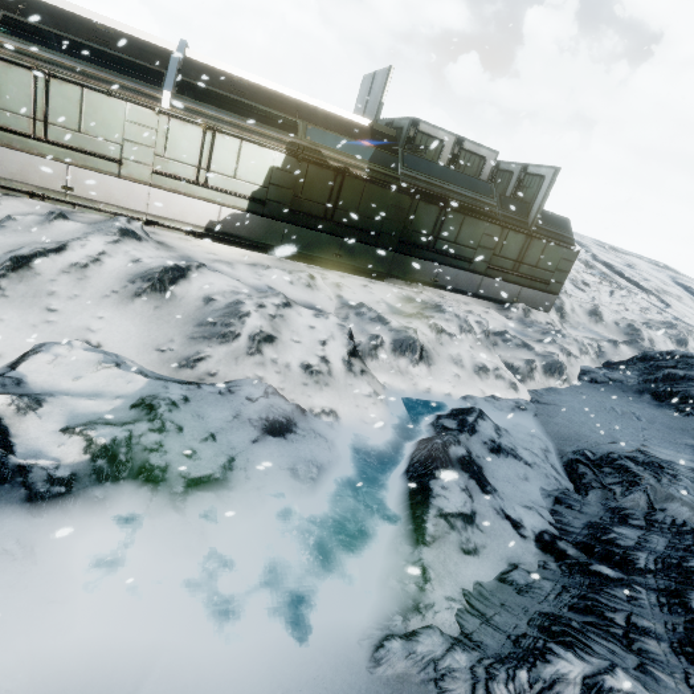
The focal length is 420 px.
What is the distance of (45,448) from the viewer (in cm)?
456

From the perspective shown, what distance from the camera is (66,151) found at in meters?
10.2

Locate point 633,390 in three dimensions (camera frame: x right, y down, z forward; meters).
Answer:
(7.94, 1.18, 11.66)

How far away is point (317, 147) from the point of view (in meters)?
12.2

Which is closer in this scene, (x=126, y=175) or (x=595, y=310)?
(x=126, y=175)

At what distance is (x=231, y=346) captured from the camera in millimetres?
7482

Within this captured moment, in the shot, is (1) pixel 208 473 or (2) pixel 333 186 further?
(2) pixel 333 186

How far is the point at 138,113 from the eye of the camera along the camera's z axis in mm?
10212

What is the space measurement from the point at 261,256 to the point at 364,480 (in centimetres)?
795

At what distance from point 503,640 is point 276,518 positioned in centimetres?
268

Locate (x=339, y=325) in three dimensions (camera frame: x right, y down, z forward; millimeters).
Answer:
(-150, -468, 8951)

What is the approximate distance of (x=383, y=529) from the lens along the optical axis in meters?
5.48

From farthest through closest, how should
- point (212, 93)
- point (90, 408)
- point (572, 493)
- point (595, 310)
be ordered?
1. point (595, 310)
2. point (212, 93)
3. point (572, 493)
4. point (90, 408)

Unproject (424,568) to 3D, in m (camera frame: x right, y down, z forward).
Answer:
(0.87, 2.49, 4.79)

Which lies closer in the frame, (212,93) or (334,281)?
(334,281)

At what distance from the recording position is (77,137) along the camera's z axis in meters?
10.1

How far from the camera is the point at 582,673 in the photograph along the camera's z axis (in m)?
3.53

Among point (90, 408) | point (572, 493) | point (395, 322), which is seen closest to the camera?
point (90, 408)

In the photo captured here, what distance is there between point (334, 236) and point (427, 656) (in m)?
11.0

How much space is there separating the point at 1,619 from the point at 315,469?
341 centimetres

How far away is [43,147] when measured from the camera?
1002 cm

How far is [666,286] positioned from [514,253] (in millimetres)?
31796

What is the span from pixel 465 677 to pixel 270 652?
1.68 metres
